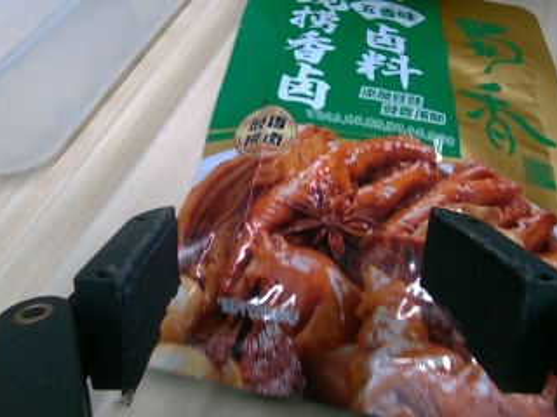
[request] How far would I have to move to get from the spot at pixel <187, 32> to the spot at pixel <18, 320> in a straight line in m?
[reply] Approx. 0.170 metres
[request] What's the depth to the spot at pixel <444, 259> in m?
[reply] Approx. 0.090 metres
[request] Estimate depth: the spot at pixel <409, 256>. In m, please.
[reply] Approx. 0.128 metres
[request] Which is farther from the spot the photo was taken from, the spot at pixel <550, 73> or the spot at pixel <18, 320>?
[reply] The spot at pixel <550, 73>
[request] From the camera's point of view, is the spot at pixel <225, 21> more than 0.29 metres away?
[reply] No
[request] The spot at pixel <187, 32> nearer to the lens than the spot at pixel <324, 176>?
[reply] No
